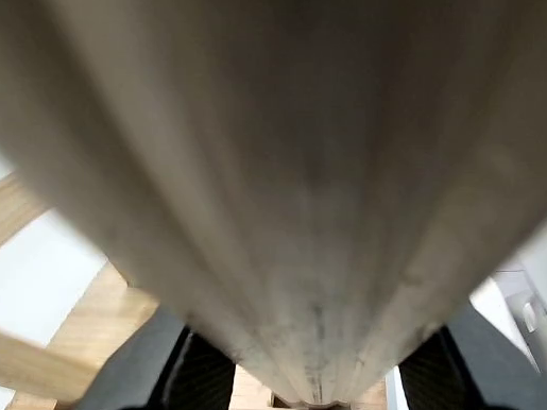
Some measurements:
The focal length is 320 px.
Is the spot at pixel (199, 13) less than 1 cm away from where the picture was taken? Write 1 for yes and 0 for no.
Answer: 0
Is the held leg located at (297, 176) less than 6 cm away from where the picture was taken? Write 1 for yes and 0 for no.
Answer: 1
Is the spot at pixel (95, 301) less than 51 cm away from where the picture was taken? Write 1 for yes and 0 for no.
Answer: 1
Is the spot at pixel (501, 262) less than 2 cm away from where the picture was taken? Write 1 for yes and 0 for no.
Answer: 0
Is the spot at pixel (141, 262) less than 9.5 cm away from where the picture was taken? Write 1 for yes and 0 for no.
Answer: 1
Is the spot at pixel (175, 357) less than 10 cm away from where the picture was taken? Write 1 for yes and 0 for no.
Answer: 1
What's the camera's distance to the spot at pixel (482, 338)?
Answer: 5.5 cm or so.
what is distance of the spot at pixel (73, 376) to the camera
Answer: Estimated at 15.9 cm.
